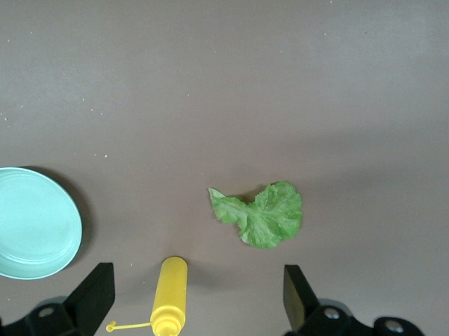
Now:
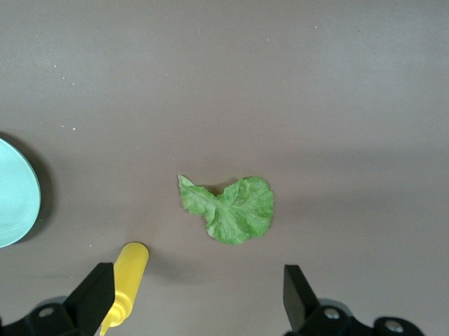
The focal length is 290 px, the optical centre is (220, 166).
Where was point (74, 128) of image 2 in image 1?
[106, 155]
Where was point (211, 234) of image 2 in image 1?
[245, 240]
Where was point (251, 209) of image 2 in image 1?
[281, 212]
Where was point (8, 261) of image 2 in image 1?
[55, 288]
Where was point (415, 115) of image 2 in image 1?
[428, 105]
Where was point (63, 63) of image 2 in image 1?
[91, 95]
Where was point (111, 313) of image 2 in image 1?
[168, 327]
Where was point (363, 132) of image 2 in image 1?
[380, 127]
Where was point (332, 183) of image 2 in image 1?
[356, 178]
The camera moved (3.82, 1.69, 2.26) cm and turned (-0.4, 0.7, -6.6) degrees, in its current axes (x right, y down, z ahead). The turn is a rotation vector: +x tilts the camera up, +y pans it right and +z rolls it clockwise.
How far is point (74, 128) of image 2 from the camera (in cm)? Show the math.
Same point in image 1: (106, 155)
Lens distortion: small
Corrected for the turn = (106, 155) rotated by (0.4, -0.7, 6.6) degrees = (104, 140)
Parallax in x = 104 - 74 = 30 px
Pixels from centre = 104 - 220 = -116 px
Depth = (focal length × move right - pixels from centre × move ahead) / parallax = (290 × 3.82 - (-116) × 2.26) / 30 = (1107.8 - (-262.16)) / 30 = 1369.96 / 30 = 45.7 cm
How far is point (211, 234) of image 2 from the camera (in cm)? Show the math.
Same point in image 1: (245, 240)
Lens distortion: small
Corrected for the turn = (245, 240) rotated by (0.4, -0.7, 6.6) degrees = (233, 240)
Parallax in x = 233 - 211 = 22 px
Pixels from centre = 233 - 220 = 13 px
Depth = (focal length × move right - pixels from centre × move ahead) / parallax = (290 × 3.82 - 13 × 2.26) / 22 = (1107.8 - 29.38) / 22 = 1078.42 / 22 = 49.0 cm
